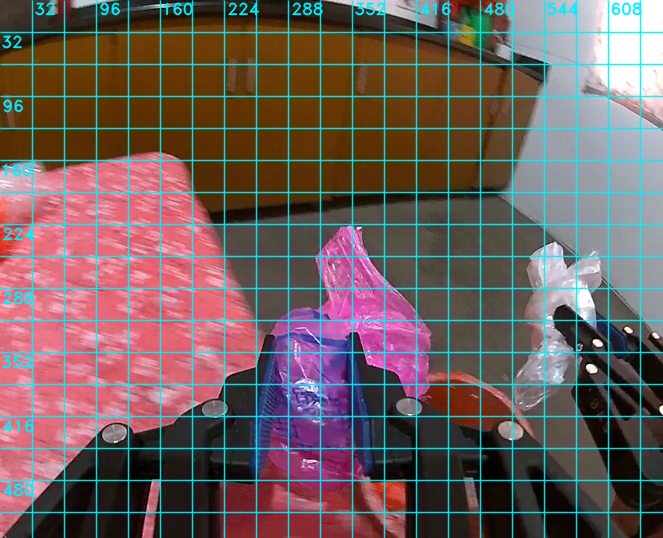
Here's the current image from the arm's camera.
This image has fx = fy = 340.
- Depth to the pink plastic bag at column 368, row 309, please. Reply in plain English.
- Approximately 15.0 cm.
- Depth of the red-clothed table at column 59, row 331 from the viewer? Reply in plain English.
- That's 17.5 cm.
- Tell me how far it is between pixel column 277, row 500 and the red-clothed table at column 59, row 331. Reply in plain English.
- Around 18.4 cm.
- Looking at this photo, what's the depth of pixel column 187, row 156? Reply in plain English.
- Its depth is about 94.2 cm.
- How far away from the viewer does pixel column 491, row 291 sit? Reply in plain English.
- Pixel column 491, row 291 sits about 110.2 cm away.
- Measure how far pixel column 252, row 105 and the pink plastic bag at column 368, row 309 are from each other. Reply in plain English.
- Roughly 97.1 cm in a straight line.
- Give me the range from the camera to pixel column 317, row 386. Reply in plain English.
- It's about 11.1 cm away.
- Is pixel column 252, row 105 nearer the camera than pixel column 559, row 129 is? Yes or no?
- Yes
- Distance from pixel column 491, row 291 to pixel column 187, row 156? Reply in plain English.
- It comes to 112.5 cm.
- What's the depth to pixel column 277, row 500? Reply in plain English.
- 13.3 cm from the camera.
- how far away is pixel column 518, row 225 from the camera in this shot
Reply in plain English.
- Roughly 157.3 cm.
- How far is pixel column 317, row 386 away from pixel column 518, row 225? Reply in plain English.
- Looks like 179.3 cm.
